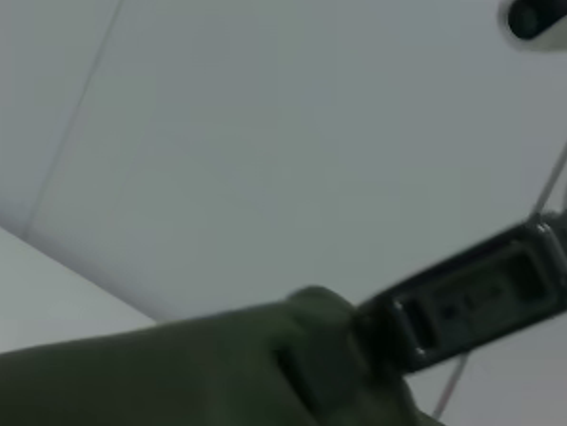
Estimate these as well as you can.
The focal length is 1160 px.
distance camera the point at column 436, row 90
About 88.7 cm.
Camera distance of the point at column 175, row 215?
96.4 cm or so.
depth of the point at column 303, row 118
Its depth is about 92.5 cm.
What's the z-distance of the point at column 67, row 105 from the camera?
I'd estimate 100.9 cm.
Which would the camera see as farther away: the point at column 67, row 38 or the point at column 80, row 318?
The point at column 67, row 38, it's more distant.
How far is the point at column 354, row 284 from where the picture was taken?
Roughly 90.1 cm.
